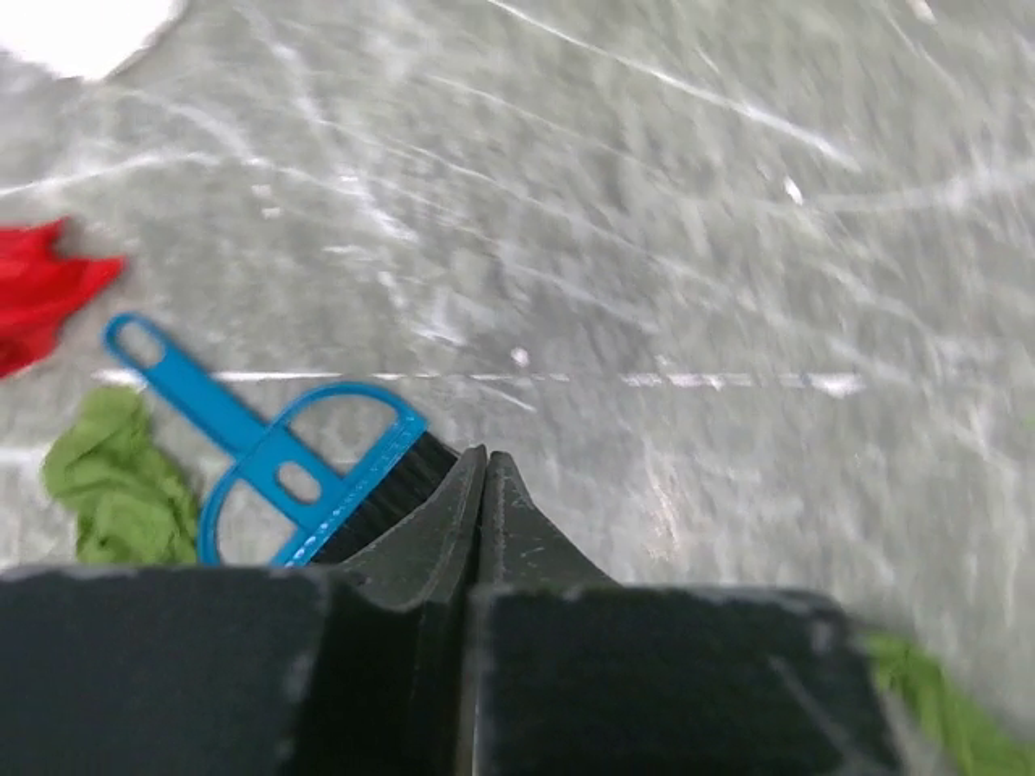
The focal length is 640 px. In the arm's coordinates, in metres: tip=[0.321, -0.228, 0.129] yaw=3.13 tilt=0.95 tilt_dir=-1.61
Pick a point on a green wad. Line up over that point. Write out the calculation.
Green wad: at (114, 477)
Spot straight below the gripper: (494, 452)
Offset right in the image ≈ -0.146 m
Offset up in the image ≈ -0.011 m
Image right, in the arm's axes = (cos(yaw), sin(yaw)) = (cos(3.13), sin(3.13)) = (-1.000, 0.012)
Image up, in the arm's axes = (-sin(yaw), cos(yaw)) = (-0.012, -1.000)
Move = offset right × image right + offset up × image up = -0.146 × (-1.000, 0.012) + (-0.011) × (-0.012, -1.000) = (0.146, 0.009) m
Target = tip + move = (0.321, -0.228) + (0.146, 0.009) = (0.467, -0.219) m
Length of the move = √(0.146² + 0.009²) = 0.146 m
Lined up already (within 0.02 m)? 0.146 ≥ 0.02, so no
